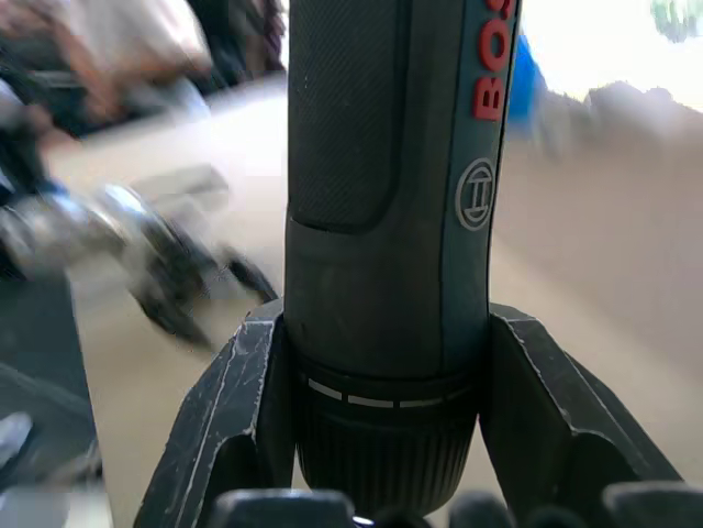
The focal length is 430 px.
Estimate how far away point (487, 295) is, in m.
0.076
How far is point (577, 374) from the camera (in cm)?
6.4
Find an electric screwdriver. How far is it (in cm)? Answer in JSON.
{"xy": [399, 83], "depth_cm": 6.0}
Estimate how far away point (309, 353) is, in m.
0.075
